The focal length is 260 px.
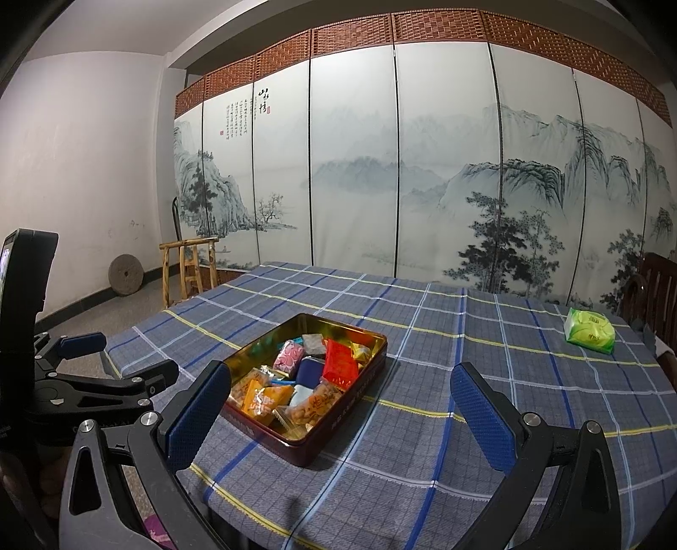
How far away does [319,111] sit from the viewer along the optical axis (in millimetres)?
1199

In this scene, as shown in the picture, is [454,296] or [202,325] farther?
[454,296]

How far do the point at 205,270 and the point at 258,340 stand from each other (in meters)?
2.03

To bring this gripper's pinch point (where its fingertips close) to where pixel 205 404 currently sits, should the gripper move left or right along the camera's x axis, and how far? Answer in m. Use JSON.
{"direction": "left", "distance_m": 0.053}

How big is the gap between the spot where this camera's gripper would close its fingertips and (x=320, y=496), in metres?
0.19

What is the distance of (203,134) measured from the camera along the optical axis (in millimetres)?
1583

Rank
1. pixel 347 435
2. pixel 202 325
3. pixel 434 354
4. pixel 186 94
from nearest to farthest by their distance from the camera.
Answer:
pixel 347 435, pixel 434 354, pixel 202 325, pixel 186 94

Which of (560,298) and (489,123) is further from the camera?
(560,298)

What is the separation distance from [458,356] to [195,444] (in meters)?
0.44

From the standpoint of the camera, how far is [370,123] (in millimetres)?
1118

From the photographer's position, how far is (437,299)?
0.65 meters

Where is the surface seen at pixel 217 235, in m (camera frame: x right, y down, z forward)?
(-0.965, -0.409, 1.874)

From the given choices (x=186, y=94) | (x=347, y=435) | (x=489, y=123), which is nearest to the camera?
(x=347, y=435)

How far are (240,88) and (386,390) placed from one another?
201.1 centimetres

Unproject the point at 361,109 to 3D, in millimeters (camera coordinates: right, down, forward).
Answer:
(113, -904, 1103)

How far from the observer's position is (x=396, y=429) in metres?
0.28

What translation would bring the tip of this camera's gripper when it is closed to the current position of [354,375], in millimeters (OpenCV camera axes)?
(20, 93, 234)

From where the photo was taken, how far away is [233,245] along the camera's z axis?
1.85 m

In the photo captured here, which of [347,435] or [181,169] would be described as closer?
[347,435]

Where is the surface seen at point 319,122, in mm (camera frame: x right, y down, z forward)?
(-113, -904, 1223)

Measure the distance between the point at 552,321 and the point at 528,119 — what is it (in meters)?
0.95

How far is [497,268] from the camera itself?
42.30 inches

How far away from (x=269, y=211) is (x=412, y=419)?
1564 mm

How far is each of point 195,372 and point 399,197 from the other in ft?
3.73

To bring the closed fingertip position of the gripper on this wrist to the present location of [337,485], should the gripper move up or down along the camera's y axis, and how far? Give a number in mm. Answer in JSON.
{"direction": "down", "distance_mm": 170}

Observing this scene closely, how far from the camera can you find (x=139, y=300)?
220.2 centimetres

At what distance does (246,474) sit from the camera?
0.22 meters
